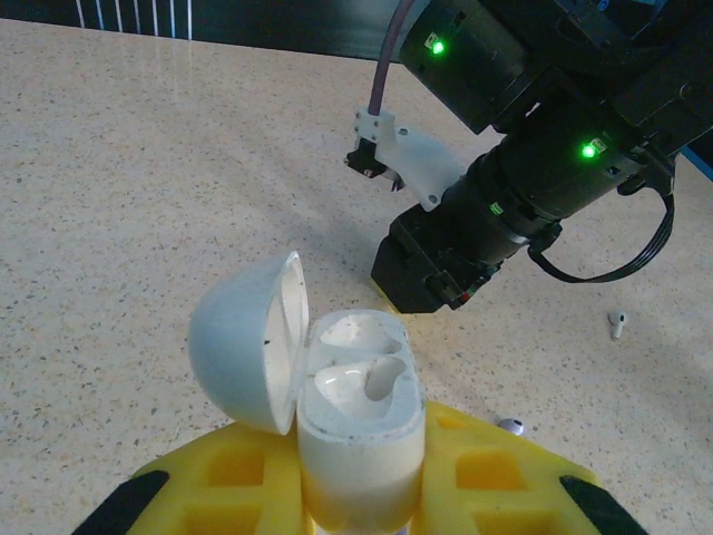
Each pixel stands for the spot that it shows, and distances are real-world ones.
Q1. Say how far point (236, 394) is from point (653, 395).
A1. Best guess: 41.5 centimetres.

Q2. Say how far point (396, 247) is from point (56, 89).
A2. Best guess: 36.1 centimetres.

Q3. Say how far point (228, 266) is from point (502, 45).
A3. Best guess: 23.6 centimetres.

Q4. Next: point (502, 45) or point (653, 395), which is closer to the camera?
A4. Point (502, 45), it seems.

Q5. I need to know if point (188, 181) is closer than 20 centimetres to the camera.
A5. No

